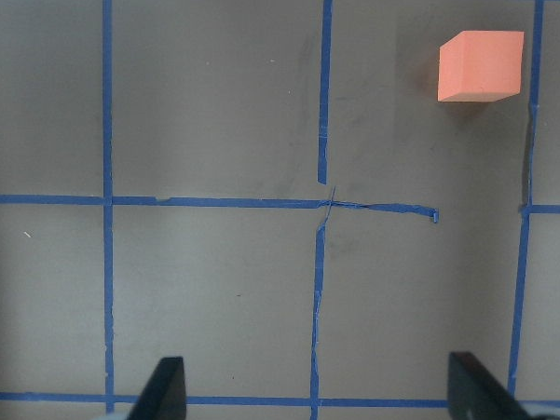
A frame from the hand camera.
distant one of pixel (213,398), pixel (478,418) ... pixel (213,398)
